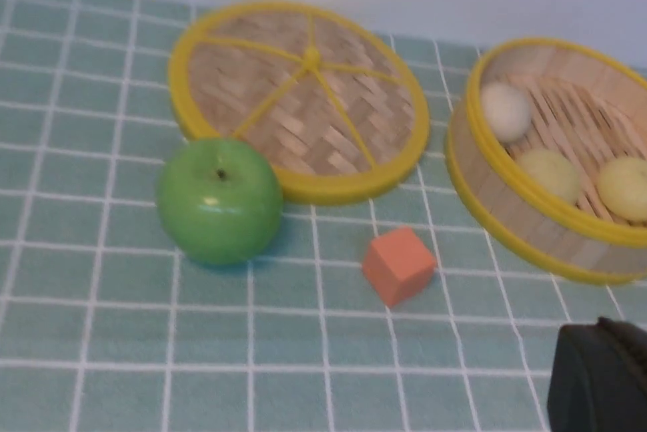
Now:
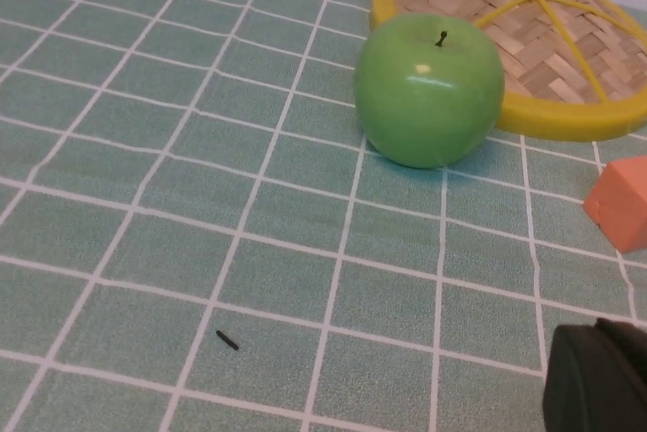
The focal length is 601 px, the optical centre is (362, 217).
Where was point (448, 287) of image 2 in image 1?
[257, 374]
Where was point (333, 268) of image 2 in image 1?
[164, 379]
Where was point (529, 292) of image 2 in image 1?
[320, 362]
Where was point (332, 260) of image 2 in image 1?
[163, 372]
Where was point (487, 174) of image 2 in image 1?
[285, 253]
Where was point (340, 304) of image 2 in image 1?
[173, 412]
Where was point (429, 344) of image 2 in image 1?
[245, 430]
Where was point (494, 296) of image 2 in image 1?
[292, 370]
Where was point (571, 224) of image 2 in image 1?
[351, 287]
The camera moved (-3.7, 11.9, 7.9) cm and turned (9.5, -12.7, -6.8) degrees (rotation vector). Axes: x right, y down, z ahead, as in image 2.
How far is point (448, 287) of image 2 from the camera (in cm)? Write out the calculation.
Same point in image 1: (257, 374)
Lens distortion: small
Without the rotation = (257, 374) rotated by (-9.5, 12.7, 6.8) degrees = (365, 476)
Disparity in y = 476 − 287 = 189 px
Pixels from centre = 476 − 217 = 259 px
Depth = (focal length × move down − pixels from centre × move ahead) / disparity = (601 × 11.9 − 259 × 7.9) / 189 = (7151.9 − 2046.1) / 189 = 5105.8 / 189 = 27.0 cm
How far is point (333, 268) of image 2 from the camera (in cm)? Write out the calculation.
Same point in image 1: (164, 379)
Lens distortion: small
Without the rotation = (164, 379) rotated by (-9.5, 12.7, 6.8) degrees = (273, 463)
Disparity in y = 463 − 268 = 195 px
Pixels from centre = 463 − 217 = 246 px
Depth = (focal length × move down − pixels from centre × move ahead) / disparity = (601 × 11.9 − 246 × 7.9) / 195 = (7151.9 − 1943.4) / 195 = 5208.5 / 195 = 26.7 cm
